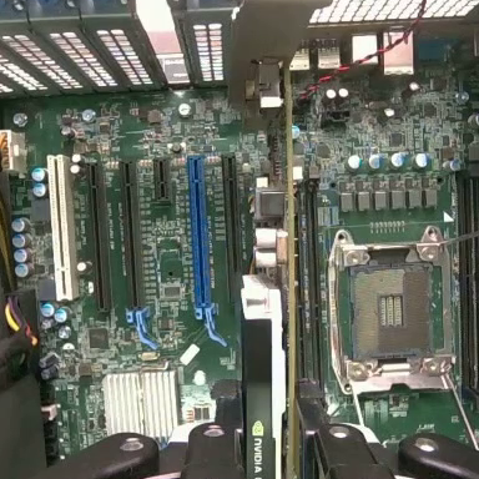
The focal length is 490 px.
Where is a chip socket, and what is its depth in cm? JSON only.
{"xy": [389, 307], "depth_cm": 30.6}
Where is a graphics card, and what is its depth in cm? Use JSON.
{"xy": [262, 339], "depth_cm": 13.0}
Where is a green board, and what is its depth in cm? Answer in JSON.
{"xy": [152, 302], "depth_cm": 30.4}
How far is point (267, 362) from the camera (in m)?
0.130
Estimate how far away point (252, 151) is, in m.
0.301
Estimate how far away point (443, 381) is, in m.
0.298
